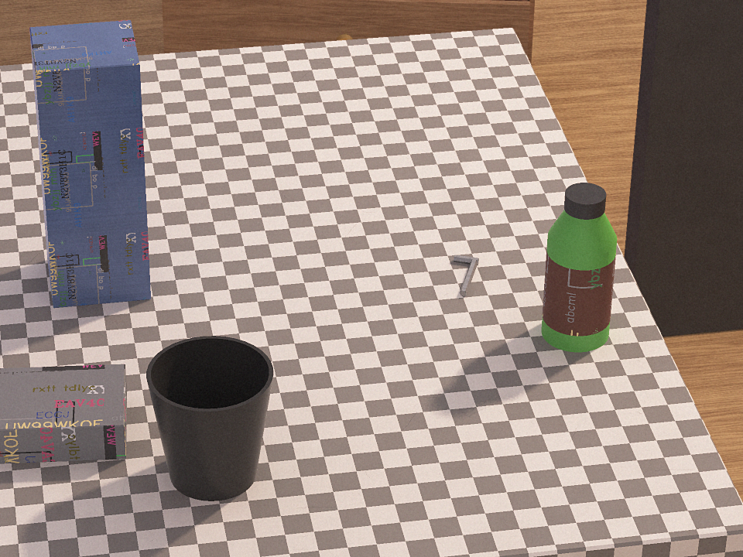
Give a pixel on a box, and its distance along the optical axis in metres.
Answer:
(91, 162), 1.728 metres

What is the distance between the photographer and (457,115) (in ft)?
6.708

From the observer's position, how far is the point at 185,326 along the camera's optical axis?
1.778 metres

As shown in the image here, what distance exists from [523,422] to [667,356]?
0.139 meters

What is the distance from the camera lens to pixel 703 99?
10.320ft

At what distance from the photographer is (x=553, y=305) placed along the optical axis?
1.743 m

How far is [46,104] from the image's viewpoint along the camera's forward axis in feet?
5.559

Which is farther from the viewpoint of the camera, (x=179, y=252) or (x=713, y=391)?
(x=713, y=391)

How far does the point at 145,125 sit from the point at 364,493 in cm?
52.8

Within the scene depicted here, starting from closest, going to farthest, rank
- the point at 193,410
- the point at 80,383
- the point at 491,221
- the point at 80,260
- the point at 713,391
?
1. the point at 193,410
2. the point at 80,383
3. the point at 80,260
4. the point at 491,221
5. the point at 713,391

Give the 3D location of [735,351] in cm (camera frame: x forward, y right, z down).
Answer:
(333.8, 51.7, 10.4)

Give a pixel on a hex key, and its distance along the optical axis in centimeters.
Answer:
[470,271], 183.4 centimeters

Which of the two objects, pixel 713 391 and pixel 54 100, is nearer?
pixel 54 100

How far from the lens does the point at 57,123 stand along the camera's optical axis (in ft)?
5.593

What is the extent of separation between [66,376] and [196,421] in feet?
0.516

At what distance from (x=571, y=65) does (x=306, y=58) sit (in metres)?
1.947

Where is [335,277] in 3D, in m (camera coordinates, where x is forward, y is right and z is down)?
(1.835, -0.028, -0.001)

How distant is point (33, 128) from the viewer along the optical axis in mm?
2017

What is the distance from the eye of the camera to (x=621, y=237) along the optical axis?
11.746 ft
